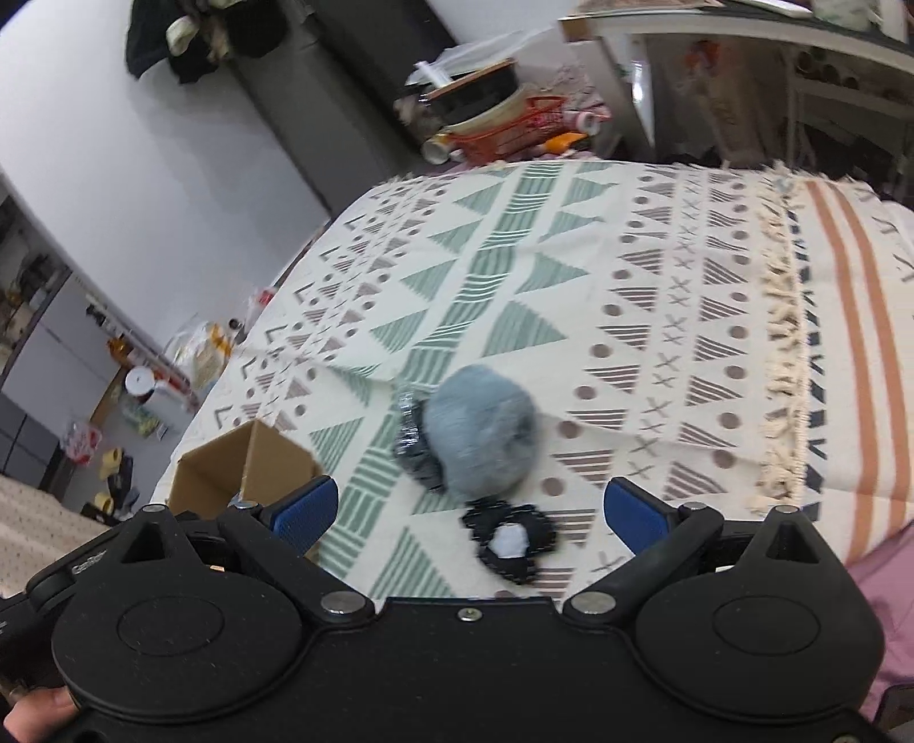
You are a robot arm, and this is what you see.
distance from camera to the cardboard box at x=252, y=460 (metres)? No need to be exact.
Close to 0.33 metres.

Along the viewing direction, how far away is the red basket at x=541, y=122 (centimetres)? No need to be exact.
I'd estimate 61 centimetres.

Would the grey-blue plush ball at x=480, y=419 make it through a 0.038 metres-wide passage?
nope

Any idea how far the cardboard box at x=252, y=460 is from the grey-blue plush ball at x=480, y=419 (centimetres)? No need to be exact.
Estimated: 20 centimetres.

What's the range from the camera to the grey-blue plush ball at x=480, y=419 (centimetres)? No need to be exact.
Estimated at 27 centimetres.

